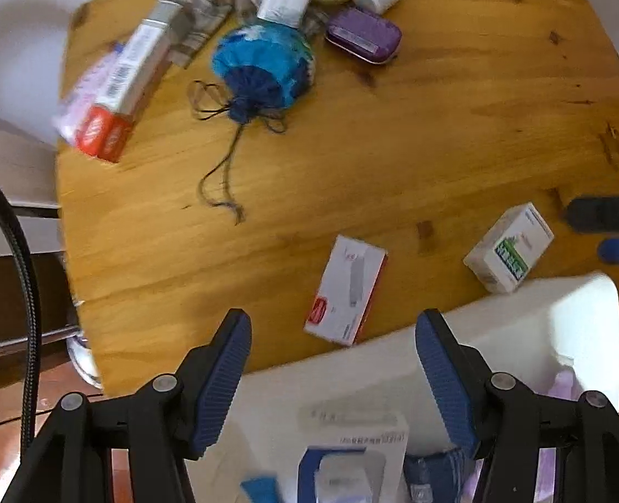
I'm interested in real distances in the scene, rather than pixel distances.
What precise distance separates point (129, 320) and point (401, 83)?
28.5cm

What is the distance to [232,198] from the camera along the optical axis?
0.239 meters

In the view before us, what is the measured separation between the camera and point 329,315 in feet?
0.772

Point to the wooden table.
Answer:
(440,126)

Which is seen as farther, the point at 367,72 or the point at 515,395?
the point at 367,72

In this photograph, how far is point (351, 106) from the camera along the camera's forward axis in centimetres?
24.0

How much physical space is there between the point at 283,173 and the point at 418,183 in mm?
98

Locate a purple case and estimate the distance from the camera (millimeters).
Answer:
[363, 36], 217 millimeters

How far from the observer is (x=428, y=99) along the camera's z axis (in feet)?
0.754

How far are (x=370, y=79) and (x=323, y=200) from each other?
105mm

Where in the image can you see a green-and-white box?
[508,247]

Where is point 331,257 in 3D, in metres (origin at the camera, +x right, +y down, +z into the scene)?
(0.015, 0.004, 0.236)

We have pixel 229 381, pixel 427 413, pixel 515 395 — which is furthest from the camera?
pixel 427 413

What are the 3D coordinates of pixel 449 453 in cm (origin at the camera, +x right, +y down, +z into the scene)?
(10.3, 15.6, 20.7)

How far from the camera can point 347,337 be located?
0.770ft

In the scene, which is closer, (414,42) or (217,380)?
(217,380)

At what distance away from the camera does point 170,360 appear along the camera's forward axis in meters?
0.239

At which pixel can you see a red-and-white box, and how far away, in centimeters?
[346,291], 23.5 centimeters

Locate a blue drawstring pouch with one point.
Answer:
(264, 63)

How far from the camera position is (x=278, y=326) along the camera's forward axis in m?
0.239

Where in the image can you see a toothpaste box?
[126,82]

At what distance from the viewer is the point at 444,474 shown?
0.663 ft

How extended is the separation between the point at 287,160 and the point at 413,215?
101mm
